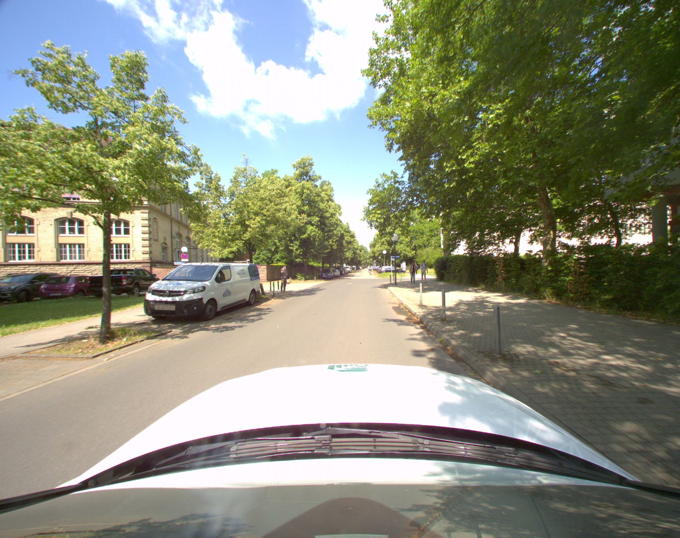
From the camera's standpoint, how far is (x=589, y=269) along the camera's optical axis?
8.16 metres

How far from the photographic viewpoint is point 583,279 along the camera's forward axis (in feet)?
25.7

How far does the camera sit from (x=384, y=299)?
12.1 m

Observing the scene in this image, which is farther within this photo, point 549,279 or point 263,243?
point 263,243

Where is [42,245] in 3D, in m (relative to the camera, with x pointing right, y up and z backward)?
(-27.75, 1.99, -23.32)

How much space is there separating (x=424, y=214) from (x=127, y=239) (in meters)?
28.3

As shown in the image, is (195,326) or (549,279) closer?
(195,326)

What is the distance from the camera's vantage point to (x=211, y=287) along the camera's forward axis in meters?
8.35

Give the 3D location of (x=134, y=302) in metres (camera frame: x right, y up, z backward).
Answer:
(-10.27, -1.67, -12.40)

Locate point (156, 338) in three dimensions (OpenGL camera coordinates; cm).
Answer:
(-453, -167, -611)

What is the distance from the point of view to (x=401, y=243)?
47604 mm

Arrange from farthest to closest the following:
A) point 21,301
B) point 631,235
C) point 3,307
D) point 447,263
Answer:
point 631,235, point 447,263, point 21,301, point 3,307

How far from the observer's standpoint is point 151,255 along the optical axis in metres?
26.5

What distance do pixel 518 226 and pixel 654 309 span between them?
1689 centimetres

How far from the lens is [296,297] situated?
46.6 ft

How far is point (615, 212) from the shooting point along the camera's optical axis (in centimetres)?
2546

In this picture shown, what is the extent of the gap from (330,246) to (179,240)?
19.9m

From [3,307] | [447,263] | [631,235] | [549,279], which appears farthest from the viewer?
[631,235]

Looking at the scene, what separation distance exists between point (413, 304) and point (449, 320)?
10.0 ft

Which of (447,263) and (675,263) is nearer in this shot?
(675,263)

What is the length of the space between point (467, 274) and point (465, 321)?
38.0 feet

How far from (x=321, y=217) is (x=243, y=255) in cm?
5380

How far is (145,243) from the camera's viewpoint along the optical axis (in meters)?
25.7
